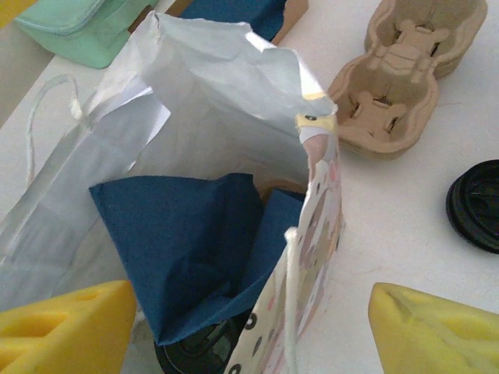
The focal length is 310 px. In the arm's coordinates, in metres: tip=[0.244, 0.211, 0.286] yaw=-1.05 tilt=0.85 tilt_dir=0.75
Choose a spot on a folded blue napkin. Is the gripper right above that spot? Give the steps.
Folded blue napkin: at (183, 241)
Where the gripper would land: (257, 296)
Offset right in the picture ≈ -0.066 m
Offset up in the picture ≈ 0.034 m
Picture right, in the arm's axes = (cos(yaw), sin(yaw)) = (cos(-1.05), sin(-1.05)) = (0.498, -0.867)
Picture up, in the arm's axes = (-sin(yaw), cos(yaw)) = (0.867, 0.498)
Move = offset right · picture right + offset up · picture up = -0.066 · (0.498, -0.867) + 0.034 · (0.867, 0.498) = (-0.003, 0.074) m
New position = tip + move = (0.244, 0.211) + (-0.003, 0.074) = (0.241, 0.285) m
Length of the move = √((-0.003)² + 0.074²) = 0.074 m
Lined up (within 0.02 m)? 0.074 ≥ 0.02, so no
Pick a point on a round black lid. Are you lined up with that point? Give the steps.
Round black lid: at (195, 357)
Where the gripper would land: (257, 296)
Offset right in the picture ≈ -0.079 m
Offset up in the picture ≈ -0.041 m
Picture right, in the arm's axes = (cos(yaw), sin(yaw)) = (cos(-1.05), sin(-1.05)) = (0.498, -0.867)
Picture up, in the arm's axes = (-sin(yaw), cos(yaw)) = (0.867, 0.498)
Move = offset right · picture right + offset up · picture up = -0.079 · (0.498, -0.867) + (-0.041) · (0.867, 0.498) = (-0.075, 0.048) m
New position = tip + move = (0.244, 0.211) + (-0.075, 0.048) = (0.169, 0.259) m
Length of the move = √((-0.075)² + 0.048²) = 0.089 m
Lined up (within 0.02 m)? 0.089 ≥ 0.02, so no
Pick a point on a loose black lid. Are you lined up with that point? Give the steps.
Loose black lid: at (475, 206)
Where the gripper would land: (257, 296)
Offset right in the picture ≈ 0.168 m
Offset up in the picture ≈ 0.087 m
Picture right, in the arm's axes = (cos(yaw), sin(yaw)) = (cos(-1.05), sin(-1.05)) = (0.498, -0.867)
Picture up, in the arm's axes = (-sin(yaw), cos(yaw)) = (0.867, 0.498)
Move = offset right · picture right + offset up · picture up = 0.168 · (0.498, -0.867) + 0.087 · (0.867, 0.498) = (0.159, -0.102) m
New position = tip + move = (0.244, 0.211) + (0.159, -0.102) = (0.403, 0.109) m
Length of the move = √(0.159² + (-0.102)²) = 0.189 m
Lined up (within 0.02 m)? 0.189 ≥ 0.02, so no
